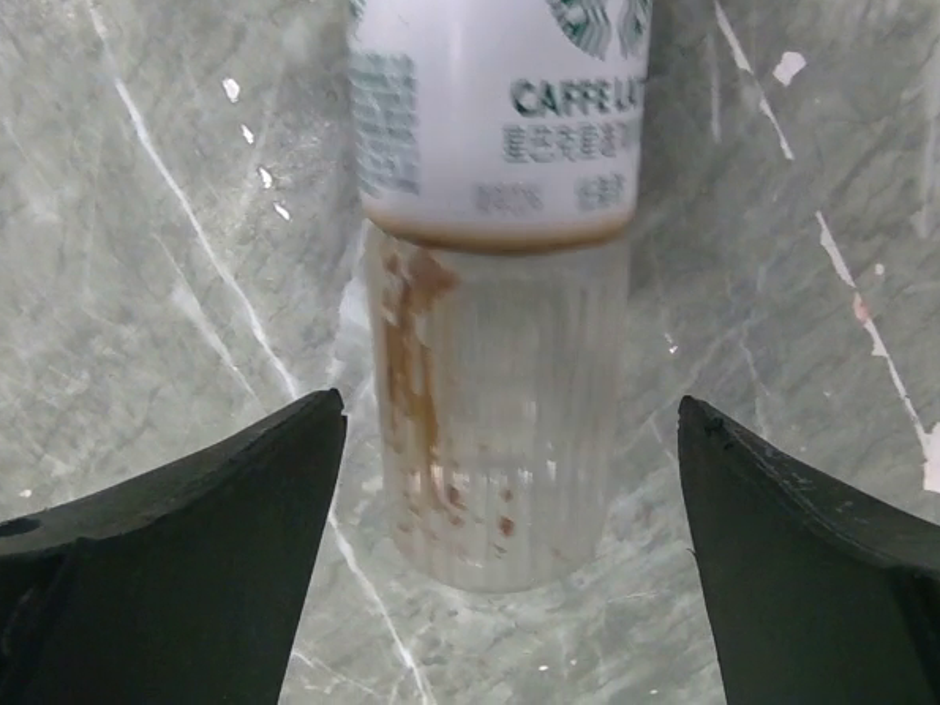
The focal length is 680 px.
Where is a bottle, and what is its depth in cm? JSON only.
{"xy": [498, 33], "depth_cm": 9.8}
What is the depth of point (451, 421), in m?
0.127
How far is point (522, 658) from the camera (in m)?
0.240
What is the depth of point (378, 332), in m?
0.132
